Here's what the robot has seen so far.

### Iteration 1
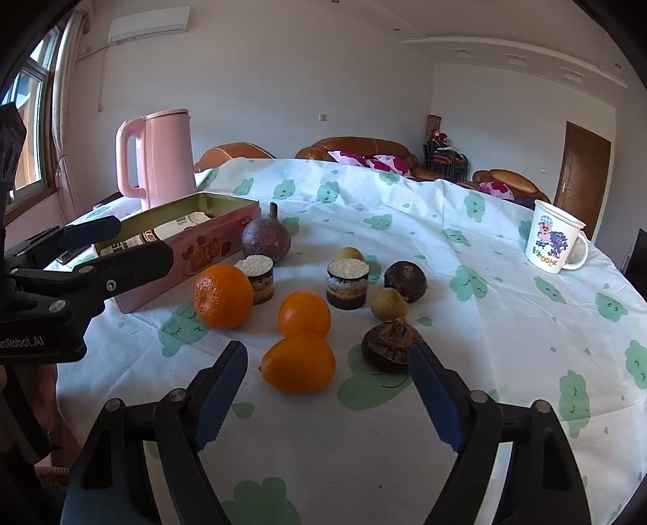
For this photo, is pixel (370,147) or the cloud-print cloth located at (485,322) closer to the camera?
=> the cloud-print cloth located at (485,322)
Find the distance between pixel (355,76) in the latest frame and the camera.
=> approx. 2.52 m
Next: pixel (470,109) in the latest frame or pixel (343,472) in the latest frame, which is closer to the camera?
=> pixel (343,472) in the latest frame

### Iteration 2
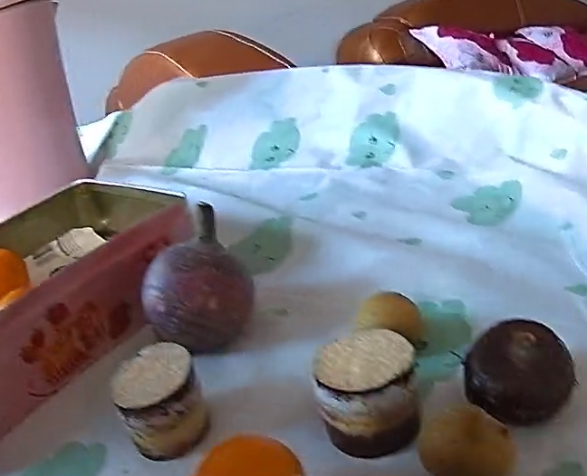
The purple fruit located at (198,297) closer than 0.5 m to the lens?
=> yep
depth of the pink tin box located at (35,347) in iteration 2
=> approx. 0.23 m
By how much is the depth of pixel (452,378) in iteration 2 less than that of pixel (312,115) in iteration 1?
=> 2.31 m

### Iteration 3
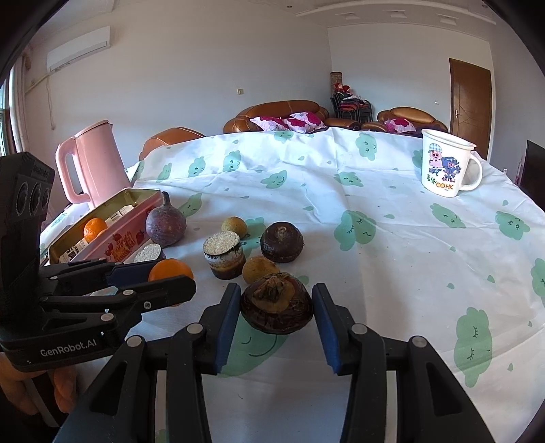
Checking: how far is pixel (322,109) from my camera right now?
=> approx. 3.28 m
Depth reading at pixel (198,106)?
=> approx. 2.17 m
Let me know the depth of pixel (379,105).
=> approx. 3.22 m
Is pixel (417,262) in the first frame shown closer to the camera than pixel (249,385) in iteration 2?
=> nope
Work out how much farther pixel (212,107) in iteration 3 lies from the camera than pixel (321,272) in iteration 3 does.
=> approx. 2.13 m

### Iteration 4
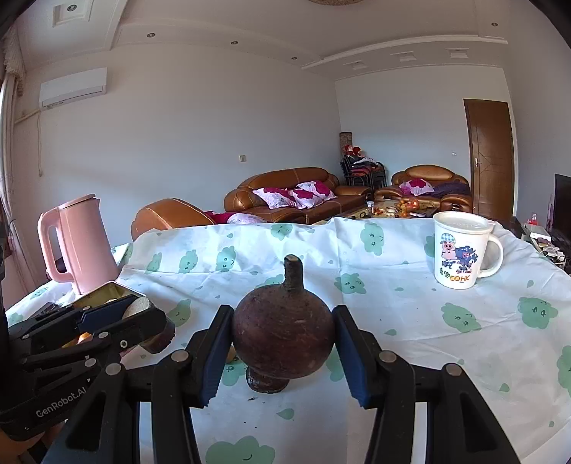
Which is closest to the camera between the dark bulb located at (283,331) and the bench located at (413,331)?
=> the dark bulb

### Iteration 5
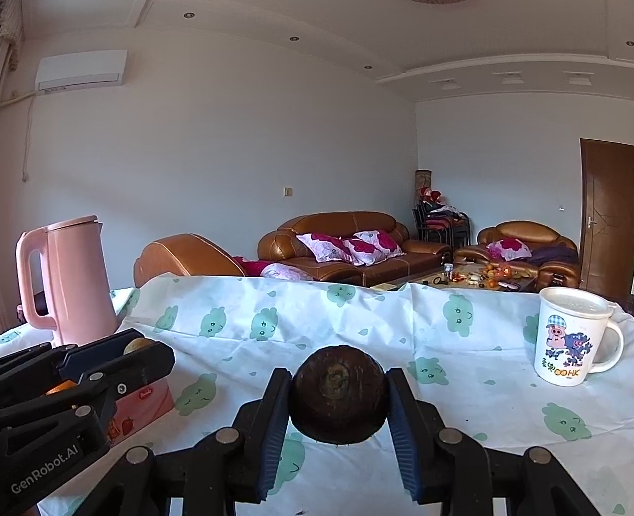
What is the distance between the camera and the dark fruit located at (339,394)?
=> approx. 0.10 m
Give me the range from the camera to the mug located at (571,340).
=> approx. 0.23 m
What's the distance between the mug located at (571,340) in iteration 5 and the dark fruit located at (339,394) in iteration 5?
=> approx. 0.29 m
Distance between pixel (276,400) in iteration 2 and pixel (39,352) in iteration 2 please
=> approx. 0.12 m
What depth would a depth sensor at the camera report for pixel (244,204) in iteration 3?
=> approx. 0.28 m
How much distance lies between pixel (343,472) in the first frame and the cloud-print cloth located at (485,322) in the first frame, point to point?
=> approx. 0.16 m
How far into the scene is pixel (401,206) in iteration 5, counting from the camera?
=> approx. 4.37 m
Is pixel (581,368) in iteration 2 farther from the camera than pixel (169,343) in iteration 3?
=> yep
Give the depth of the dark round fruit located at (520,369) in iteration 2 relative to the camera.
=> approx. 0.17 m
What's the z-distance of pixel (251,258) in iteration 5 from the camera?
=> approx. 2.90 m
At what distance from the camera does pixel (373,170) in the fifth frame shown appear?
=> approx. 3.96 m
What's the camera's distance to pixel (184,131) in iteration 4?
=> approx. 2.41 m
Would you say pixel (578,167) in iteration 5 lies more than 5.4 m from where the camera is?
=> nope
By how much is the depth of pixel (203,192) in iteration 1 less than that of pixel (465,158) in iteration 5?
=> 3.70 m
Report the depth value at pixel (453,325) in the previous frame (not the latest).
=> approx. 0.20 m
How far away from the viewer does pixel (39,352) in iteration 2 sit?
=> approx. 0.24 m
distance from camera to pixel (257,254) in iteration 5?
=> approx. 2.91 m
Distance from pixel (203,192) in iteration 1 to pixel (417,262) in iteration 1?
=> approx. 0.33 m
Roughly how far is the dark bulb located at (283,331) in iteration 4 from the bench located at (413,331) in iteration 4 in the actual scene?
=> approx. 0.20 m
